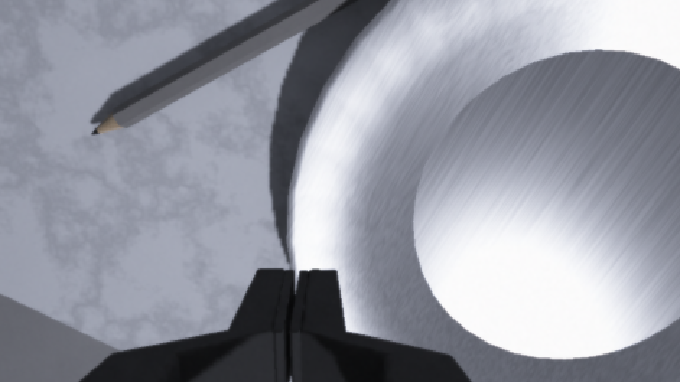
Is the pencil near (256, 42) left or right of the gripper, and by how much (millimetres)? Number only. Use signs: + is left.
+23
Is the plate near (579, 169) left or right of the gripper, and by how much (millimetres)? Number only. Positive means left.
-105
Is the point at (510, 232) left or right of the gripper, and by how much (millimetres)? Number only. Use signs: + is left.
-79
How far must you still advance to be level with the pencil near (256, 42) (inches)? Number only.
4.4
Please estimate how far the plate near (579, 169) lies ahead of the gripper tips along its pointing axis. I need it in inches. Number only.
4.6
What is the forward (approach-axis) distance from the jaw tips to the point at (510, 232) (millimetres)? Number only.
116
